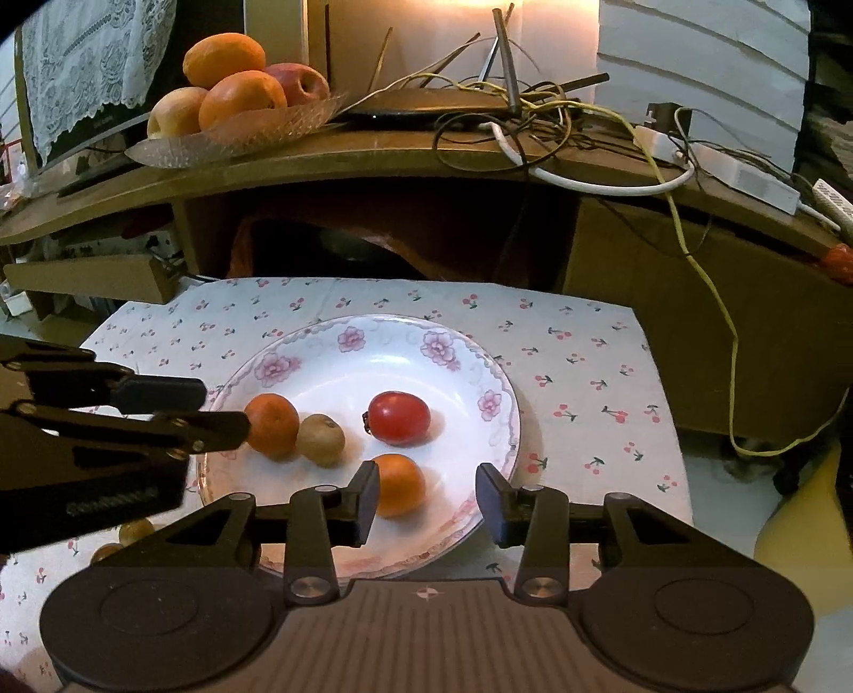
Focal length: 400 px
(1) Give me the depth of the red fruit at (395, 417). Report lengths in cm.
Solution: 21.1 centimeters
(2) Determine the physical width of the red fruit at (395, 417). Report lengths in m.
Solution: 0.035 meters
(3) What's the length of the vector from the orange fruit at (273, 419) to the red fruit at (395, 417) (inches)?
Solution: 2.6 inches
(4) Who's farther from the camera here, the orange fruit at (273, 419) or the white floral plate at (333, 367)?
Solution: the white floral plate
